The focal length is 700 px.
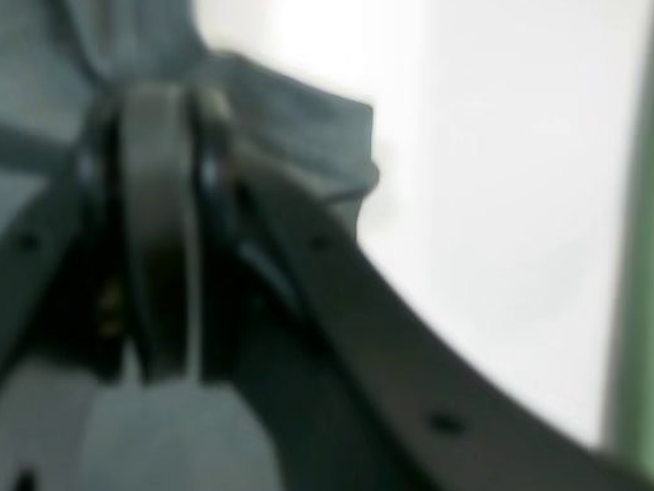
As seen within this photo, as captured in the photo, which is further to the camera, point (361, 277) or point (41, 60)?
point (41, 60)

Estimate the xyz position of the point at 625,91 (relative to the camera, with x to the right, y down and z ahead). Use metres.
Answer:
(0.111, -0.060, 0.291)

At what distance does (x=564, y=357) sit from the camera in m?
0.274

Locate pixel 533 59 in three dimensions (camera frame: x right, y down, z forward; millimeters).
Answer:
(74, -69, 273)

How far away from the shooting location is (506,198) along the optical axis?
26.6 centimetres

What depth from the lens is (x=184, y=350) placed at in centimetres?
9.9

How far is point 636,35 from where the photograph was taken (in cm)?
29.5

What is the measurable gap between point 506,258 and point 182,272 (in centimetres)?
19.0

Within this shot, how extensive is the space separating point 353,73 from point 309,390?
0.584ft

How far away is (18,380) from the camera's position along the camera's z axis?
65mm

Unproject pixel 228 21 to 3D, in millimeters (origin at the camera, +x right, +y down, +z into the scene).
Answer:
(-31, -72, 219)

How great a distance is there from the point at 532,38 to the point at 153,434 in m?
0.194

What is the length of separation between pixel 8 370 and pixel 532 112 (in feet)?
0.792

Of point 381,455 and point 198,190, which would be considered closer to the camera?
point 381,455

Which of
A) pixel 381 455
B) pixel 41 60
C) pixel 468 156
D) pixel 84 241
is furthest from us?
pixel 468 156

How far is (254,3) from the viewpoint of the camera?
223 millimetres

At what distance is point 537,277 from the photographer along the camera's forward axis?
0.887ft

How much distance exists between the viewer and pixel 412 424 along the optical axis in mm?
62

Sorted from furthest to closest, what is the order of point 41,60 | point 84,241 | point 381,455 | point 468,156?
point 468,156 → point 41,60 → point 84,241 → point 381,455

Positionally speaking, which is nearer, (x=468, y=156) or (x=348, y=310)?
(x=348, y=310)

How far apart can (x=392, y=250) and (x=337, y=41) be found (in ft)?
0.238

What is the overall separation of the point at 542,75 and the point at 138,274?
0.723 feet

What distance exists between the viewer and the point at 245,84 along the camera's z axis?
0.219 m
